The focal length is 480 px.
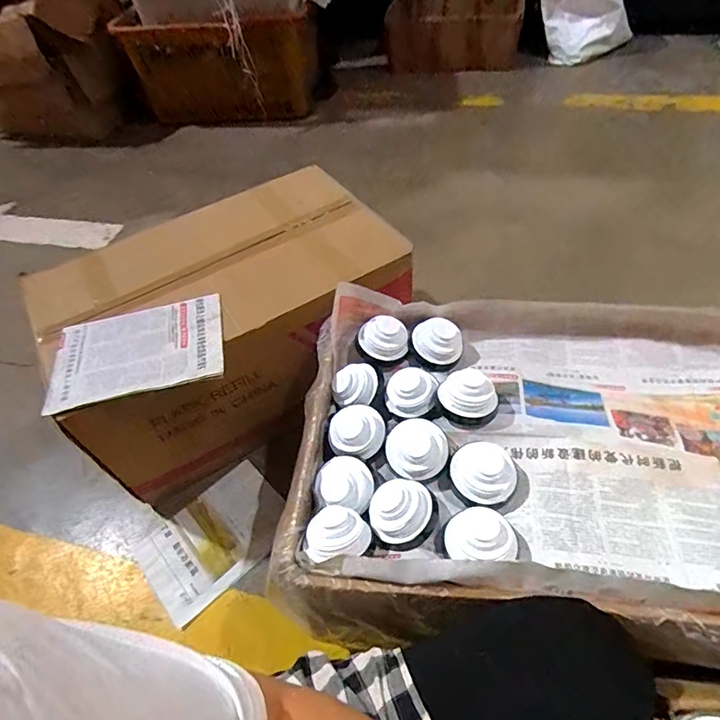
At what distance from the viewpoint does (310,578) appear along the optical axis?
0.533 m

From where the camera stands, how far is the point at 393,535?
56.7 centimetres

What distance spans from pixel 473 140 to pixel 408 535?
4.798 ft

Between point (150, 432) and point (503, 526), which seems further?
point (150, 432)

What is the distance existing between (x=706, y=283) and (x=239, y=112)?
5.300 feet

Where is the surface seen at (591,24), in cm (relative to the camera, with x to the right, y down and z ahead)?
(91.8, -132.9, 189.5)

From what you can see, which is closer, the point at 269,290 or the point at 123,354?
the point at 123,354

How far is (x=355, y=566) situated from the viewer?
52.5 centimetres

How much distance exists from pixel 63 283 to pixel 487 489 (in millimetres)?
1088

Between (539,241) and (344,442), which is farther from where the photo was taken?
(539,241)

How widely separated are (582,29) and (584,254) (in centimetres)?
119.1

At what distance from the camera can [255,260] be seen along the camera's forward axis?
35.53 inches

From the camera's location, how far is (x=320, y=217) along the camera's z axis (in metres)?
0.936

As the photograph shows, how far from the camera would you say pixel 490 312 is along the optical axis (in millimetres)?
762

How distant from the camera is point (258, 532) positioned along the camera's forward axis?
2.942ft

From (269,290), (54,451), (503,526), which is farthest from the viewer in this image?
(54,451)

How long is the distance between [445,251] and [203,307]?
70.6cm

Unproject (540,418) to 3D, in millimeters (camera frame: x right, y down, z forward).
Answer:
(255, 82, 675)

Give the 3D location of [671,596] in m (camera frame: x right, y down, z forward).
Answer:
(0.315, 0.240, 0.483)

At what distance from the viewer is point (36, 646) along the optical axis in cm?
19.5

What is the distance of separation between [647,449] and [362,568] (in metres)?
0.403

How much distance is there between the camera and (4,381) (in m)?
1.179

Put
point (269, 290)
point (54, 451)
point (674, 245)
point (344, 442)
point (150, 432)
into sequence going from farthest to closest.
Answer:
1. point (674, 245)
2. point (54, 451)
3. point (269, 290)
4. point (150, 432)
5. point (344, 442)
